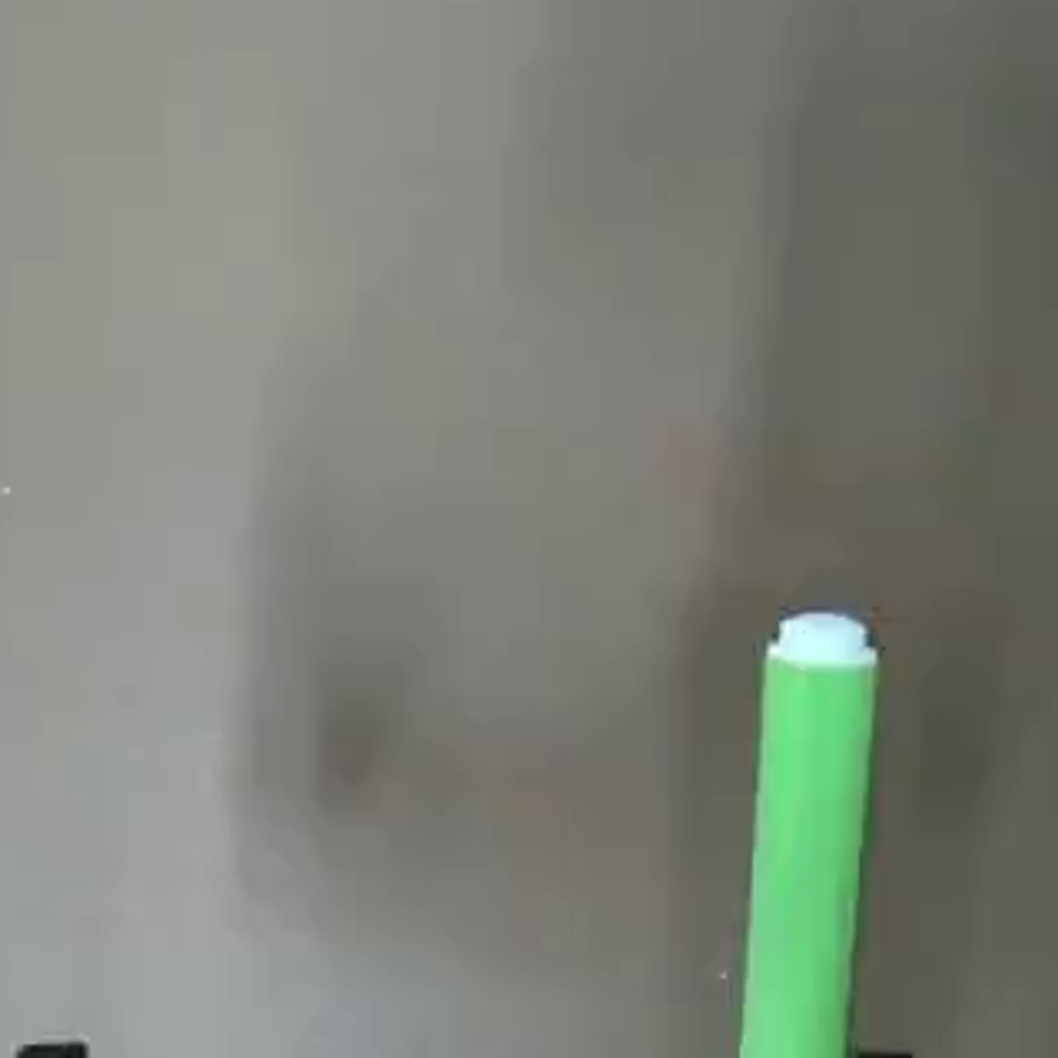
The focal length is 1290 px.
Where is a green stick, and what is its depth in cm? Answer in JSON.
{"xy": [817, 674], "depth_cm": 17.6}
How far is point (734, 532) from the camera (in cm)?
18.6
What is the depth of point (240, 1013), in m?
0.20
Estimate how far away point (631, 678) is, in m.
0.19
